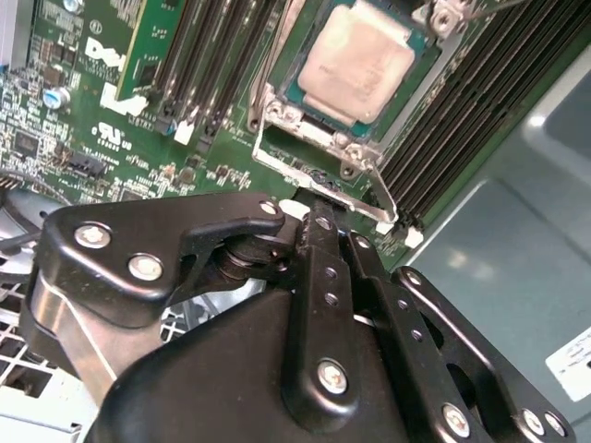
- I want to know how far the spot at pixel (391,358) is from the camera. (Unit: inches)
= 3.2
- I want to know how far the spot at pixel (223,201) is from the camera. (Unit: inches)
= 4.1
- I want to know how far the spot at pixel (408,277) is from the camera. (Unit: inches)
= 4.7
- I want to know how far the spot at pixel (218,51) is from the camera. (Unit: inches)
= 6.5
